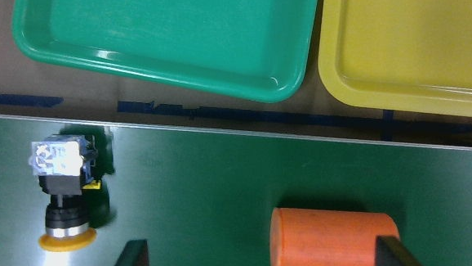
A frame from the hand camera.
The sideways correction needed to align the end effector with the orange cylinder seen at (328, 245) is 5.3 cm to the right.
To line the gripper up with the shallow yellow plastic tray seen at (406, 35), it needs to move 14.5 cm to the right.
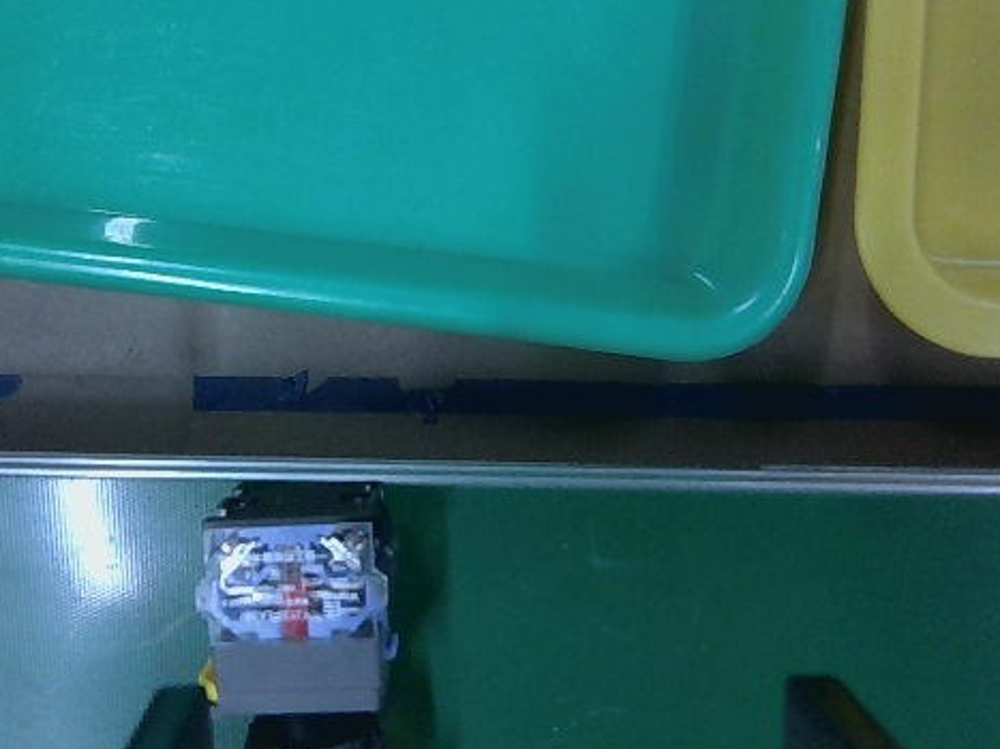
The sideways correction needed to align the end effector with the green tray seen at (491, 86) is 0.8 cm to the right.
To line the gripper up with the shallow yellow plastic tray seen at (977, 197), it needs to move 14.0 cm to the right.
